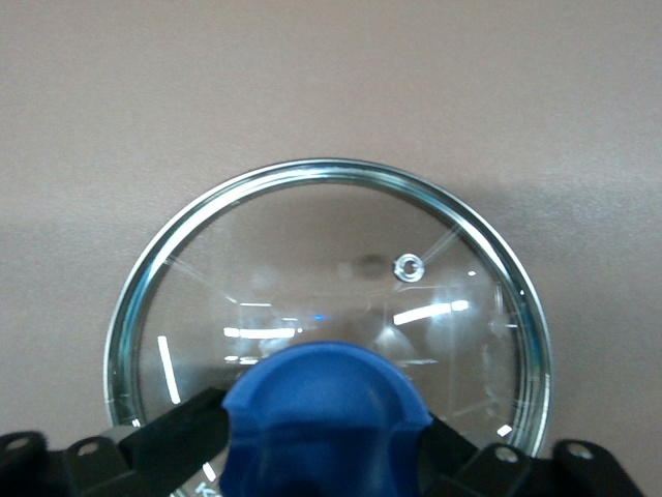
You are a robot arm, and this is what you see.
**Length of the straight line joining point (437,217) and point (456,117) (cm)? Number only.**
4.0

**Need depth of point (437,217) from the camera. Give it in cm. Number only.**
15.7

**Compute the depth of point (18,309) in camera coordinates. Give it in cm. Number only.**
15.7

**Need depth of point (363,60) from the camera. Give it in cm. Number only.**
15.4

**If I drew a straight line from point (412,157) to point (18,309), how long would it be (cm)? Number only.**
16.6

